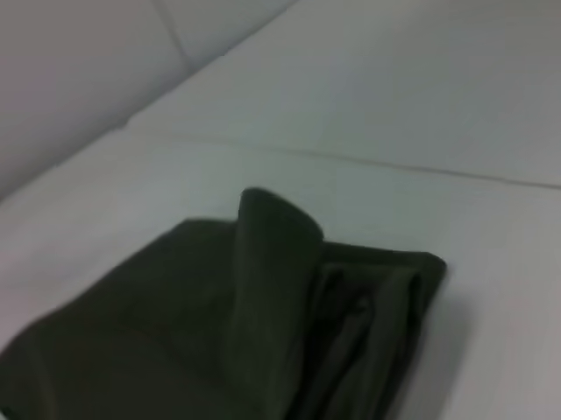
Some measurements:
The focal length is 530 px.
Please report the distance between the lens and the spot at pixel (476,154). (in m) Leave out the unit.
0.474
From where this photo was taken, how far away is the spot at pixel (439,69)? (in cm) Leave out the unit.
64.0
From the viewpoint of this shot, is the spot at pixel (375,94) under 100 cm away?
yes
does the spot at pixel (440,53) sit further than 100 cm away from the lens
no
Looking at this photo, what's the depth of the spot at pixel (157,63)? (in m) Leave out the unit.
0.938
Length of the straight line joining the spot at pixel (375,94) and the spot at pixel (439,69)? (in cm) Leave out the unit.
8.1
